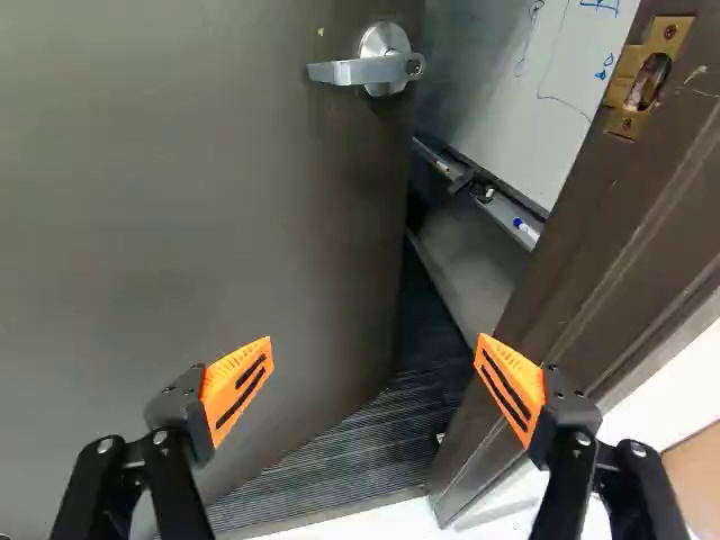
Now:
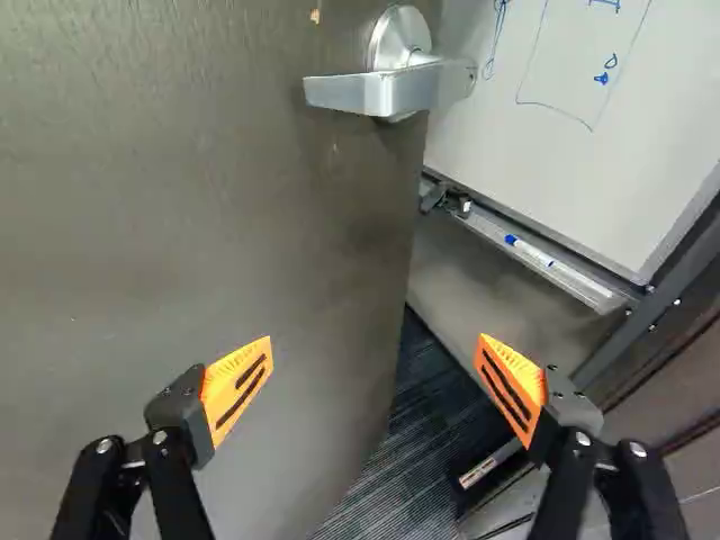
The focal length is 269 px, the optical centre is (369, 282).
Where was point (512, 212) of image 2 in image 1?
[522, 196]
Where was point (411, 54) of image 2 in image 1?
[387, 51]
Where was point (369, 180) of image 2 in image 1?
[361, 136]
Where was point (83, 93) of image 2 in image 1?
[207, 65]
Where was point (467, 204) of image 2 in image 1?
[490, 190]
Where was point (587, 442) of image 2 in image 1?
on the gripper
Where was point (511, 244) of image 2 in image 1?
[516, 227]
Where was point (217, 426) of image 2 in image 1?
on the gripper
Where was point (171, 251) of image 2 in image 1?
[232, 147]
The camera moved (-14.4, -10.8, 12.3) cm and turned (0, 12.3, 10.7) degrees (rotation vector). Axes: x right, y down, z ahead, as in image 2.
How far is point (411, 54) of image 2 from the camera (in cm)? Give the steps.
Match in image 1: (387, 51)
Lens distortion: small
Corrected for the turn = (387, 51) rotated by (0, -12.3, -10.7) degrees = (285, 51)
Disparity in x = 285 - 411 = -126 px
Pixels from centre = 285 - 369 = -84 px
Depth = (focal length * move right - pixels from centre * move ahead) / disparity = (269 * (-14.4) - (-84) * 12.3) / (-126) = (-3873.6 - (-1033.2)) / (-126) = -2840.4 / (-126) = 22.5 cm
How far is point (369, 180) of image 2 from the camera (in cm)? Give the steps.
Match in image 1: (361, 136)
Lens distortion: small
Corrected for the turn = (361, 136) rotated by (0, -12.3, -10.7) degrees = (274, 140)
Disparity in x = 274 - 369 = -95 px
Pixels from centre = 274 - 369 = -95 px
Depth = (focal length * move right - pixels from centre * move ahead) / disparity = (269 * (-14.4) - (-95) * 12.3) / (-95) = (-3873.6 - (-1168.5)) / (-95) = -2705.1 / (-95) = 28.5 cm
